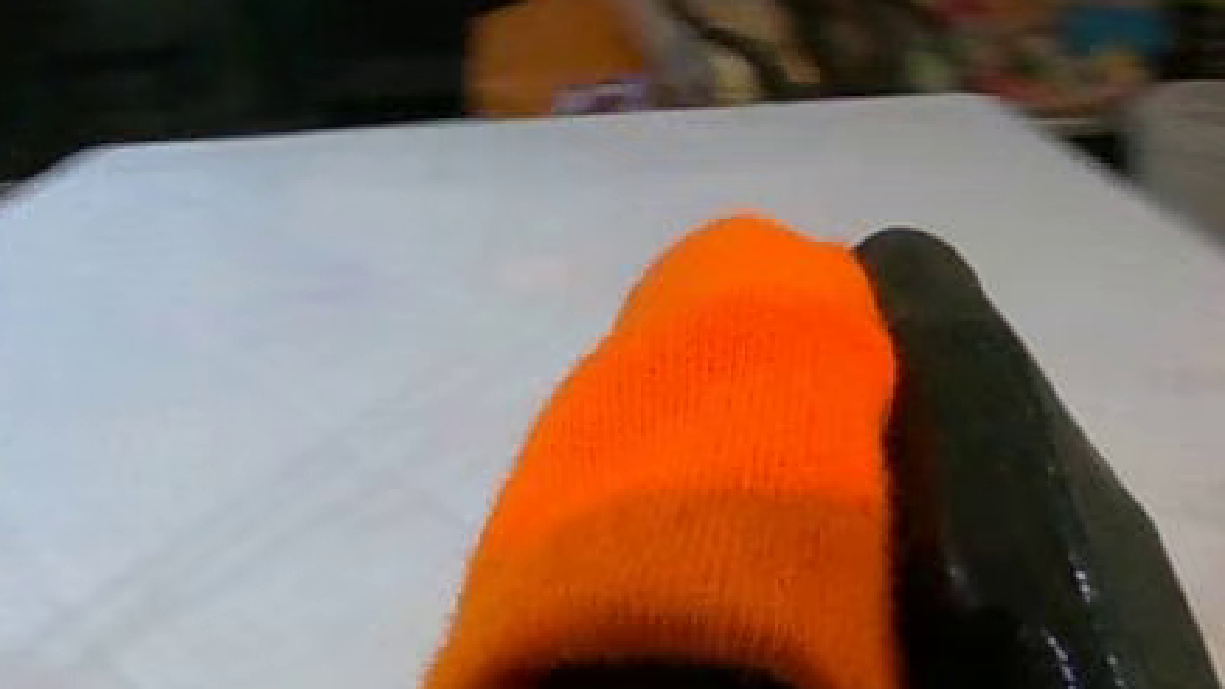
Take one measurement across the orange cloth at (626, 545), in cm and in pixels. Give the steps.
Physical size ≈ 2.3 cm
Opposite edges: (479, 545), (889, 545)
Apparent size = 889 − 479 = 410 px
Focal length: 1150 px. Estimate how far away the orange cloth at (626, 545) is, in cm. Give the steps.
Distance from the camera = focal length × physical size / apparent size = 1150 × 2.3 / 410 = 6.5 cm
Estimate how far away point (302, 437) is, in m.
0.431
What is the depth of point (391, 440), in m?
0.430
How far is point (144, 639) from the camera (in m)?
0.321
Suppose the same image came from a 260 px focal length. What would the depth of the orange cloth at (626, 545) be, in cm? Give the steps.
Distance from the camera = focal length × physical size / apparent size = 260 × 2.3 / 410 = 1.5 cm
